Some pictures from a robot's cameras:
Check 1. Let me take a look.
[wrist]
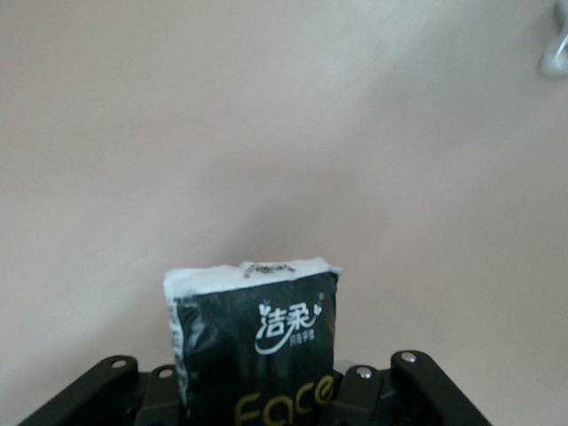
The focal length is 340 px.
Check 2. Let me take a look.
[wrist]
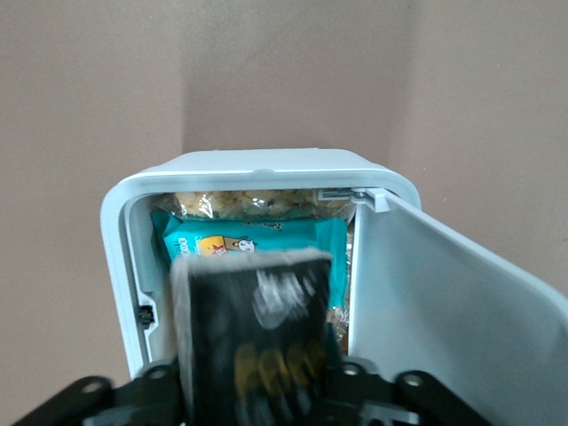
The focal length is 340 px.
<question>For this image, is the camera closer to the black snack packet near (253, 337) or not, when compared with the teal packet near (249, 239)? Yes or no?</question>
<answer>Yes</answer>
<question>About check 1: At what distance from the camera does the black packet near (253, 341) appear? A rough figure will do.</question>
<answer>10 centimeters</answer>
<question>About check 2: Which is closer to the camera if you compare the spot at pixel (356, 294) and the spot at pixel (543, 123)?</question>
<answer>The spot at pixel (356, 294)</answer>
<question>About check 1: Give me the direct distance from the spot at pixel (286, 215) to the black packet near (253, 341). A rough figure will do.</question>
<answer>23 centimeters</answer>
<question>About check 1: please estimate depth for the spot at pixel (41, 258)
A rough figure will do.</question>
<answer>35 centimeters</answer>
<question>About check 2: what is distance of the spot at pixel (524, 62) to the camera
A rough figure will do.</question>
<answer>25 centimeters</answer>
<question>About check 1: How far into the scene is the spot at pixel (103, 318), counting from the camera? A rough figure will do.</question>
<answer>37 centimeters</answer>
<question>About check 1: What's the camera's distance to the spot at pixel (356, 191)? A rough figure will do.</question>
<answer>31 centimeters</answer>
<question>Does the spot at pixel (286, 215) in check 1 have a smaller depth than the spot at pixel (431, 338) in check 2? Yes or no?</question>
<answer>No</answer>
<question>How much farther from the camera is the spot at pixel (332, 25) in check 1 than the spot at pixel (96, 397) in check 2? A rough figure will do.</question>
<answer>18 centimeters</answer>
